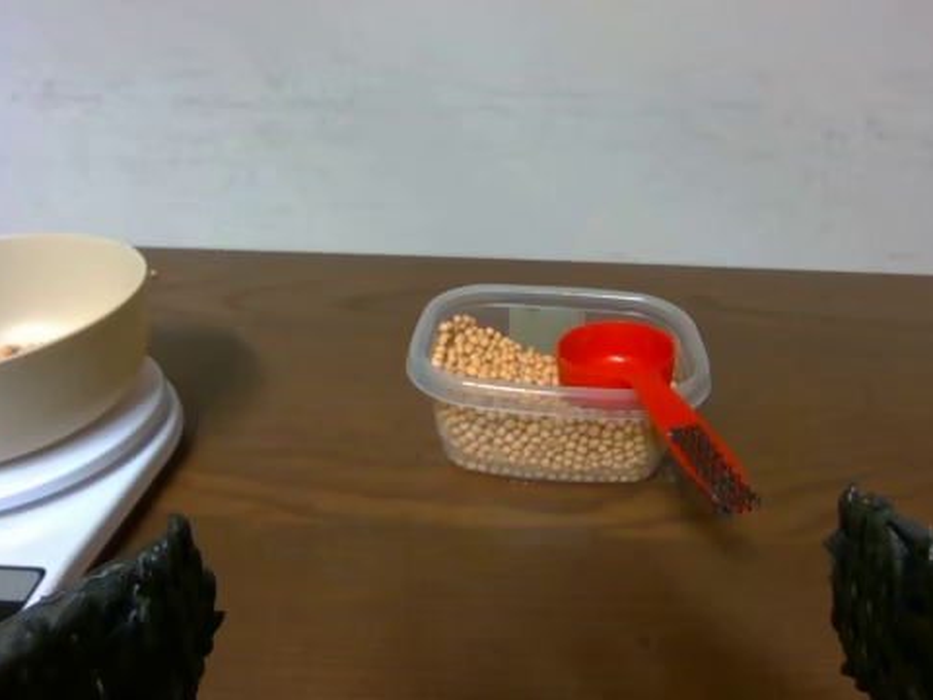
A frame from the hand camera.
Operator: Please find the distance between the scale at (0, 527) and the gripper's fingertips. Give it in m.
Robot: 0.304 m
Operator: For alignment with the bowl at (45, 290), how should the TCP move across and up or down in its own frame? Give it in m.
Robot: left 0.282 m and down 0.057 m
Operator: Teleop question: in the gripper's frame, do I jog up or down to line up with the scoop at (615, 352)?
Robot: down
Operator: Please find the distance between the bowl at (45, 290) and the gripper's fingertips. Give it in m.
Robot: 0.408 m
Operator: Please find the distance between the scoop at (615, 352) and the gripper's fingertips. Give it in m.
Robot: 0.276 m
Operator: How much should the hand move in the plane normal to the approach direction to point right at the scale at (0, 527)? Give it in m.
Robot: left 0.232 m and down 0.124 m
